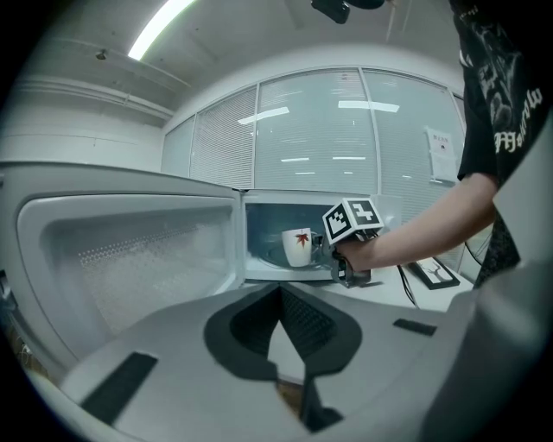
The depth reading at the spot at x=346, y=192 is 11.9 in.
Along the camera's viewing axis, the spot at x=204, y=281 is 7.3 in out.
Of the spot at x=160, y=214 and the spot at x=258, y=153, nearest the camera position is the spot at x=160, y=214.
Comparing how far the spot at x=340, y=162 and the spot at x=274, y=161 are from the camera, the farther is the spot at x=274, y=161.
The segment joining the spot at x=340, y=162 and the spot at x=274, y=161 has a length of 22.2 in.
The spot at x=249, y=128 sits 46.5 in from the camera.
